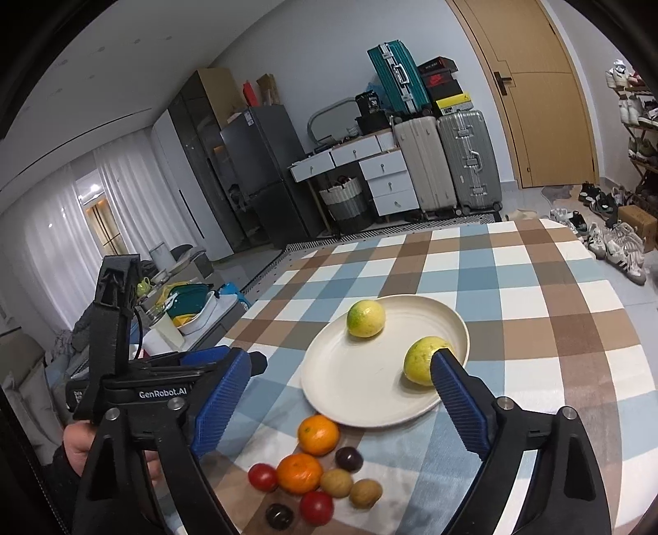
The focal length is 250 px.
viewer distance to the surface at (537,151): 1.440 meters
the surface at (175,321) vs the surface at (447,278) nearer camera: The surface at (447,278)
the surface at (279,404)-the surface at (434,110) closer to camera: The surface at (279,404)
